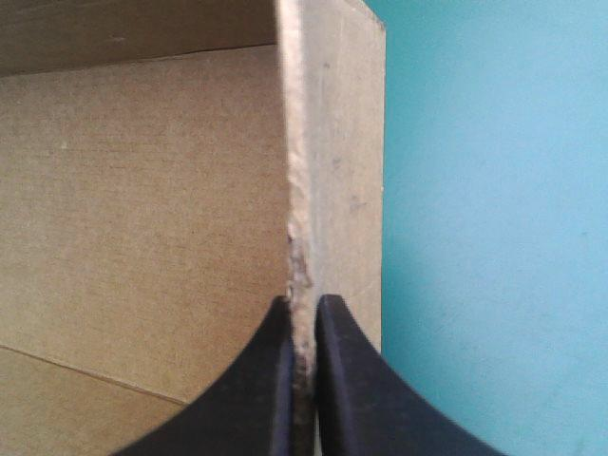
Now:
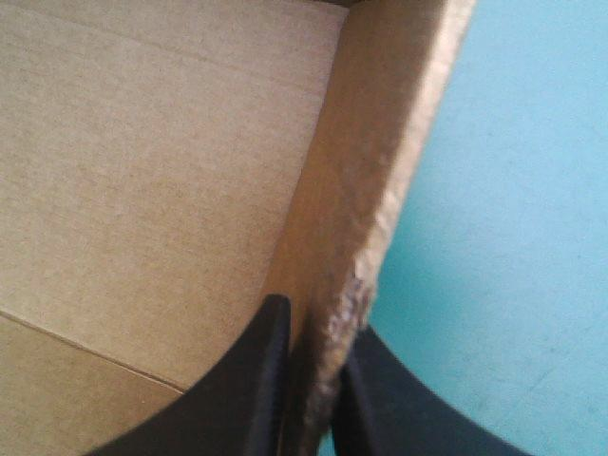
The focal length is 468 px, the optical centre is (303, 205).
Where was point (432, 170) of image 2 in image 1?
[391, 210]
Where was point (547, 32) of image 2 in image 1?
[449, 144]
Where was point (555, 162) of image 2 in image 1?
[453, 207]
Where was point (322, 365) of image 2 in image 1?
moved
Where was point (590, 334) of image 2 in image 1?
[472, 297]
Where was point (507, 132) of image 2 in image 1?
[429, 191]
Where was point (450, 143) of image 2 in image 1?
[400, 196]
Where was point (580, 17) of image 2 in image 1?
[466, 137]
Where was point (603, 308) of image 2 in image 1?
[479, 283]
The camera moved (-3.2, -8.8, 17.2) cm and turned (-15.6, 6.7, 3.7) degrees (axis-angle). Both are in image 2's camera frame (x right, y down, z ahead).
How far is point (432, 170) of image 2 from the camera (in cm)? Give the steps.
Match in image 1: (391, 210)
Lens distortion: small
With the camera's turn undone = (391, 210) rotated by (15.6, -6.7, -3.7) degrees = (333, 76)
Disparity in x = 333 - 432 = -99 px
Pixels from centre = 333 - 303 = 30 px
Depth = (focal length * move right - pixels from centre * move ahead) / disparity = (468 * (-3.2) - 30 * 17.2) / (-99) = (-1497.6 - 516) / (-99) = -2013.6 / (-99) = 20.3 cm
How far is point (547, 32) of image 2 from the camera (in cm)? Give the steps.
Match in image 1: (449, 144)
Lens distortion: small
With the camera's turn undone = (449, 144) rotated by (15.6, -6.7, -3.7) degrees = (391, 2)
Disparity in x = 391 - 547 = -156 px
Pixels from centre = 391 - 303 = 88 px
Depth = (focal length * move right - pixels from centre * move ahead) / disparity = (468 * (-3.2) - 88 * 17.2) / (-156) = (-1497.6 - 1513.6) / (-156) = -3011.2 / (-156) = 19.3 cm
